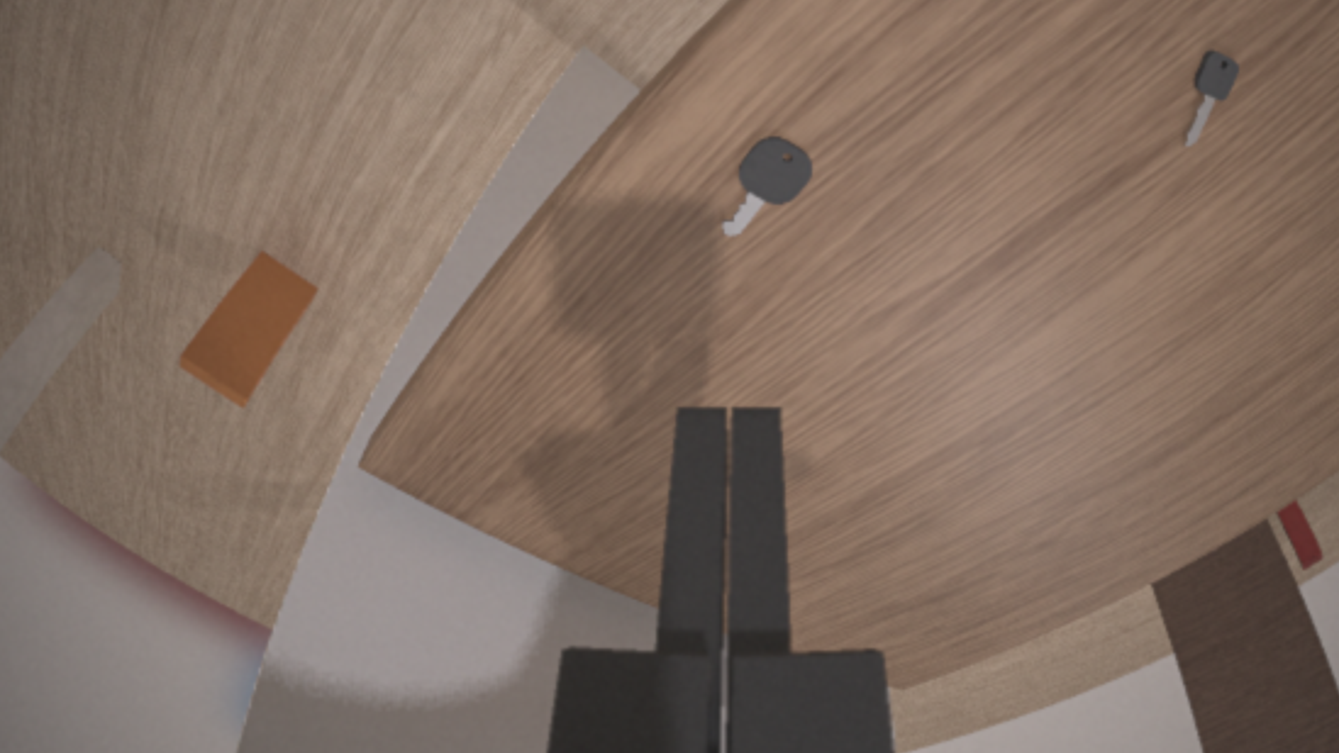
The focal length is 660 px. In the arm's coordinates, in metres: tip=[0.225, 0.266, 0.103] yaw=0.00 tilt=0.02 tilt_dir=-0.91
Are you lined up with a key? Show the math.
Key: at (769, 179)
Spot straight below the gripper: (733, 101)
Offset right in the picture ~ 0.014 m
Offset up in the picture ~ -0.031 m
Picture right, in the arm's axes = (cos(yaw), sin(yaw)) = (cos(0.00), sin(0.00)) = (1.000, 0.000)
Picture up, in the arm's axes = (-sin(yaw), cos(yaw)) = (0.000, 1.000)
Move = offset right * picture right + offset up * picture up = 0.014 * (1.000, 0.000) + (-0.031) * (0.000, 1.000) = (0.014, -0.031) m
Target = tip + move = (0.225, 0.266) + (0.014, -0.031) = (0.239, 0.235) m
Length of the move = sqrt(0.014**2 + (-0.031)**2) = 0.034 m
Lined up (within 0.02 m)? 0.034 >= 0.02, so no
